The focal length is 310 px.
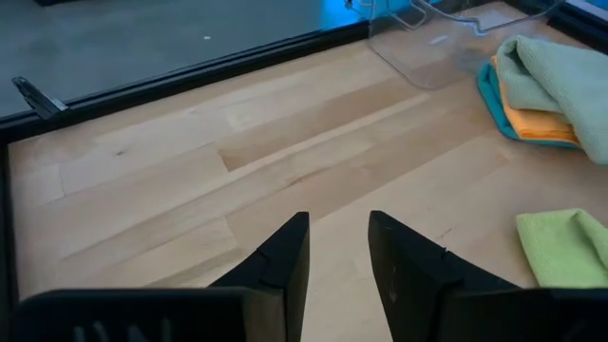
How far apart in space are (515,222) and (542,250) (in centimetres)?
3.3

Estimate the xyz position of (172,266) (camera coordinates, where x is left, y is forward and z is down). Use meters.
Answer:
(0.115, 0.262, 0.079)

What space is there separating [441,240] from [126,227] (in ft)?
0.966

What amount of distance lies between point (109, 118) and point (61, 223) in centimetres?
13.8

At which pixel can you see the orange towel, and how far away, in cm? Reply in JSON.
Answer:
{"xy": [541, 121], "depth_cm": 35.9}

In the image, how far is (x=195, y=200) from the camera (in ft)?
0.989

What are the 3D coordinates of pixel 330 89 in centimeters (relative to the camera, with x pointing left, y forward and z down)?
(-3.2, 41.7, -11.4)

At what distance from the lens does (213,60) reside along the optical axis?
41.4 cm

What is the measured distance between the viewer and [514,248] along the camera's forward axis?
293mm

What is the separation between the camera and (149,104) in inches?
14.85

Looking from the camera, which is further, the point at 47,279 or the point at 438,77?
the point at 438,77

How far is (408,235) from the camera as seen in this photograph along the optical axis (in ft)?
0.271

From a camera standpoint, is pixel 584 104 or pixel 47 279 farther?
pixel 584 104

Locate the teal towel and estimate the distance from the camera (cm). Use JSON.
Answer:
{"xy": [494, 95], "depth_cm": 41.4}

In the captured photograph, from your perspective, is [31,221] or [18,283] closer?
[18,283]

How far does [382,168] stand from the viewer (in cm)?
34.0

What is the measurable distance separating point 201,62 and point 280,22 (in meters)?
1.921

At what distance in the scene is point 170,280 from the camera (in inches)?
10.03

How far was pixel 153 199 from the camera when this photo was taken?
300mm
